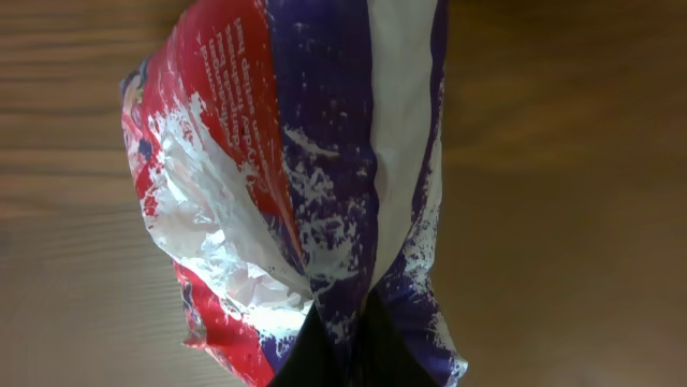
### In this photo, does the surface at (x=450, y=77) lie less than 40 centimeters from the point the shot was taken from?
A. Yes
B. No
A. Yes

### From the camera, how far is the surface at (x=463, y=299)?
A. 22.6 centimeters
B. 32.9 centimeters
A. 22.6 centimeters

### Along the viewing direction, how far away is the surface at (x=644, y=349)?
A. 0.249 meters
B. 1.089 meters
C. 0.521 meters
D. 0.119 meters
A. 0.249 meters

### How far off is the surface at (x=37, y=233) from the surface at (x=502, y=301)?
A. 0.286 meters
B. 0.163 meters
A. 0.286 meters

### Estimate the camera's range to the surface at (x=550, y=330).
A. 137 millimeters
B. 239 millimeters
B. 239 millimeters

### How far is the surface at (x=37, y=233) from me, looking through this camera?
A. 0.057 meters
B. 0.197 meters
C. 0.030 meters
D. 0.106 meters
B. 0.197 meters

